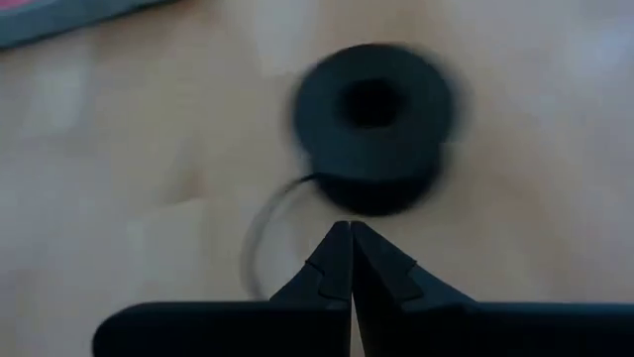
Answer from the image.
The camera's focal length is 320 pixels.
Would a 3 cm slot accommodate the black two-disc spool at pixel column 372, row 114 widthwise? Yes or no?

no

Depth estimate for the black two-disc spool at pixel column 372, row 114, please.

14.6 cm

